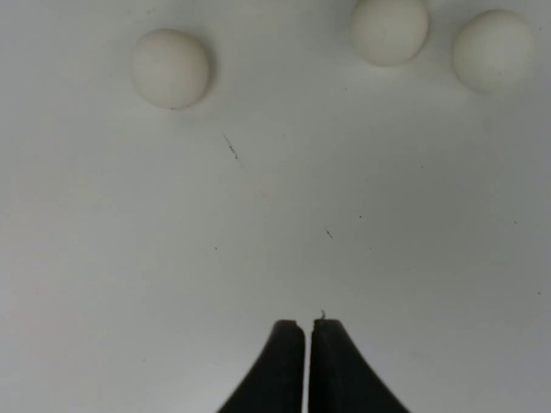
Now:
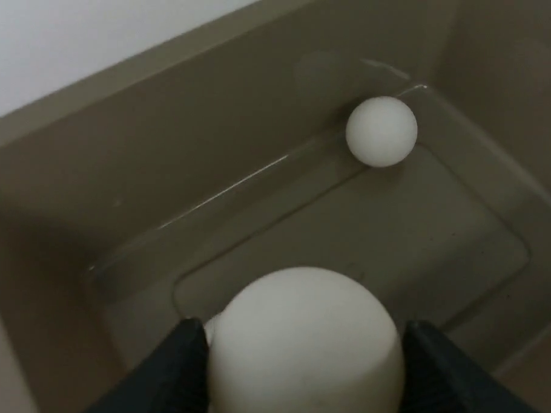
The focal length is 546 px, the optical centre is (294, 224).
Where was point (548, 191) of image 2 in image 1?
out of view
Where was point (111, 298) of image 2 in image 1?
out of view
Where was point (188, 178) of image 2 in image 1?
out of view
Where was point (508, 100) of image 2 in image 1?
out of view
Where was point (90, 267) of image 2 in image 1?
out of view
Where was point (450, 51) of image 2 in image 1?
out of view
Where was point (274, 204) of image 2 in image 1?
out of view
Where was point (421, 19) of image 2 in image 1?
out of view
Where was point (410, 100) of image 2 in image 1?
out of view
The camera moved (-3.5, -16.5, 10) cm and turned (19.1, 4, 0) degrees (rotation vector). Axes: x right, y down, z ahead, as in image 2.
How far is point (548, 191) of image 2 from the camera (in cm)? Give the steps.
Same point in image 1: out of view, so can't triangulate
Depth ≈ 32.6 cm
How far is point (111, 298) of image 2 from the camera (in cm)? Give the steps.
Same point in image 1: out of view, so can't triangulate
Depth ≈ 28.8 cm
